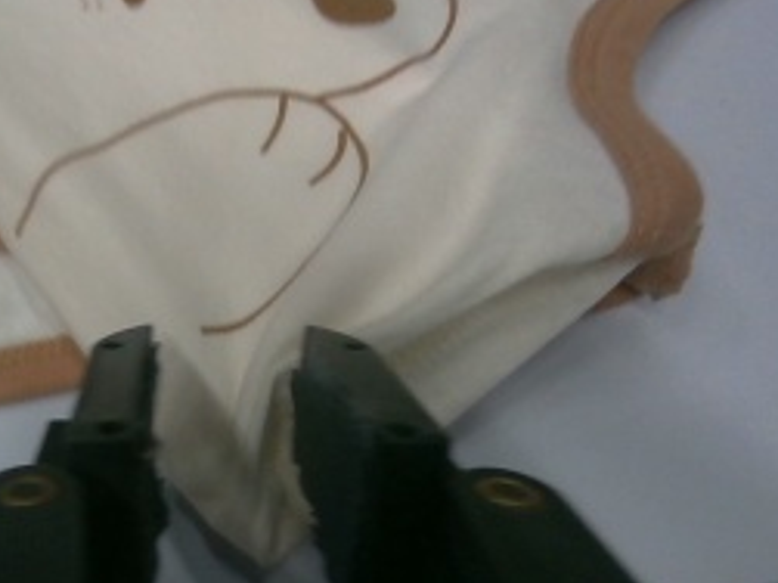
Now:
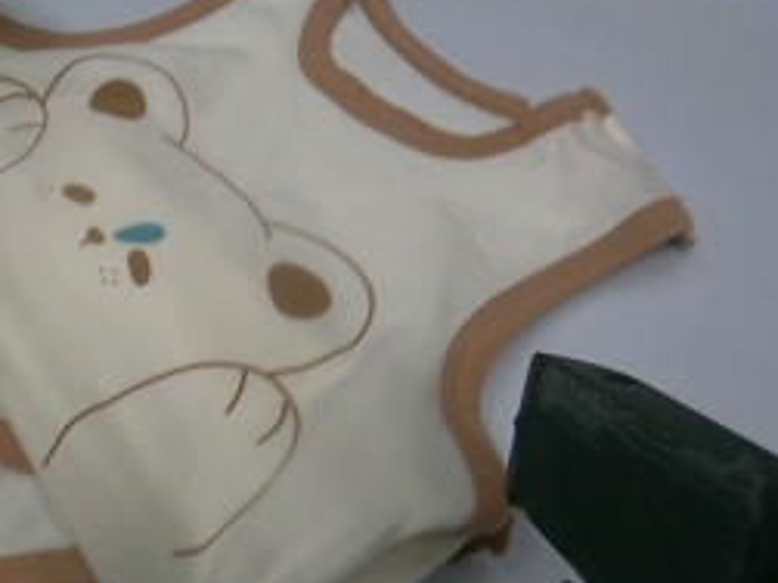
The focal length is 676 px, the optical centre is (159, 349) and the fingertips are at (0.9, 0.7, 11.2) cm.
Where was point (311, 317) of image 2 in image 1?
[372, 23]
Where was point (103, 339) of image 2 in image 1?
[88, 73]
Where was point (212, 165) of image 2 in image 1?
out of view
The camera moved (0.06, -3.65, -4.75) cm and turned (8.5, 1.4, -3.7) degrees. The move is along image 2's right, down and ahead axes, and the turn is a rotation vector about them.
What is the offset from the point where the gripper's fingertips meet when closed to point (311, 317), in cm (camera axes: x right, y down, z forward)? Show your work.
Match in image 1: (372, 23)
Lens distortion: small
Corrected for the turn = (372, 23) rotated by (-8.5, -1.4, 3.7) degrees = (359, 154)
Parallax in y = 154 - 317 = -163 px
Pixels from centre = 154 - 349 = -195 px
Depth = (focal length * move down - pixels from centre * move ahead) / parallax = (676 * (-3.65) - (-195) * (-4.75)) / (-163) = (-2467.4 - 926.25) / (-163) = -3393.65 / (-163) = 20.8 cm
Right of the camera = (x - centre x) * depth / focal length = (311 - 159) * 20.8 / 676 = 4.7 cm
Down from the camera = (y - centre y) * depth / focal length = (317 - 349) * 20.8 / 676 = -1.0 cm
Offset = (right, down, depth) - fingertips = (4.7, -1.0, 20.8) - (0.9, 0.7, 11.2) = (3.8, -1.7, 9.6) cm
If I closed now, would that point be between the fingertips? no
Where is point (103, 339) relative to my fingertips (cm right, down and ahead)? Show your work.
Match in image 1: (88, 73)
Lens distortion: small
Corrected for the turn = (88, 73) rotated by (-8.5, -1.4, 3.7) degrees = (89, 179)
Parallax in y = 179 - 339 = -160 px
Pixels from centre = 179 - 349 = -170 px
Depth = (focal length * move down - pixels from centre * move ahead) / parallax = (676 * (-3.65) - (-170) * (-4.75)) / (-160) = (-2467.4 - 807.5) / (-160) = -3274.9 / (-160) = 20.5 cm
Right of the camera = (x - centre x) * depth / focal length = (103 - 159) * 20.5 / 676 = -1.7 cm
Down from the camera = (y - centre y) * depth / focal length = (339 - 349) * 20.5 / 676 = -0.3 cm
Offset = (right, down, depth) - fingertips = (-1.7, -0.3, 20.5) - (0.9, 0.7, 11.2) = (-2.6, -1.0, 9.3) cm
If I closed now, would that point be between the fingertips? no
